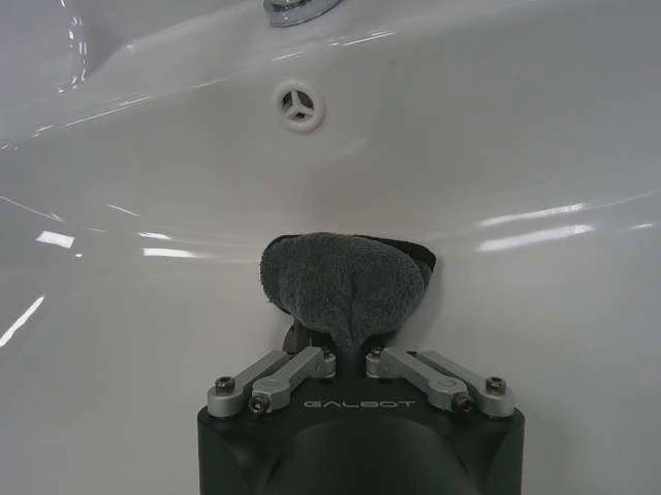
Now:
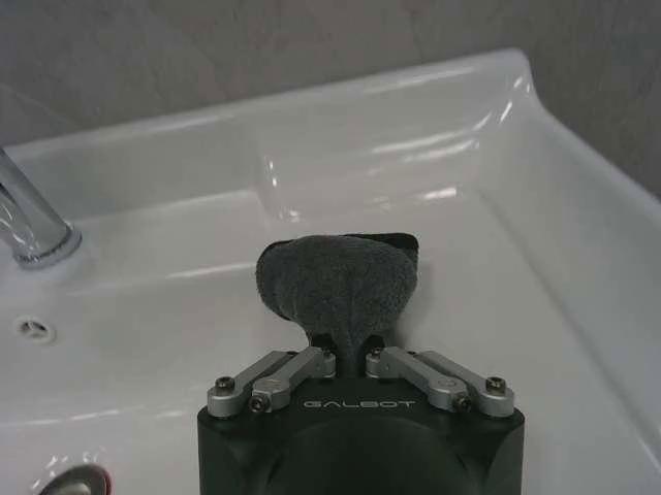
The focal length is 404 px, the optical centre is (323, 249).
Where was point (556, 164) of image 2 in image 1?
out of view
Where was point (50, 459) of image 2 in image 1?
hidden
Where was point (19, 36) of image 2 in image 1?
out of view
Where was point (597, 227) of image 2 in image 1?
out of view
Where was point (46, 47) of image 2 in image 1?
out of view
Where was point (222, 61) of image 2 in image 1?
out of view
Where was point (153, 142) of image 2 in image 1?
out of view
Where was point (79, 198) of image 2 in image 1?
out of view
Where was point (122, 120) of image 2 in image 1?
out of view
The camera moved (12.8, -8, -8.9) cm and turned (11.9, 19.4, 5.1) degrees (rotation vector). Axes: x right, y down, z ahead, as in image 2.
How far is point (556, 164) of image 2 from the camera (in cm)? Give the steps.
Same point in image 1: out of view, so can't triangulate
Depth ≈ 24.4 cm
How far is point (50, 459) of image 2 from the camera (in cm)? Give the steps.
Same point in image 1: hidden, so can't triangulate
Depth ≈ 30.9 cm
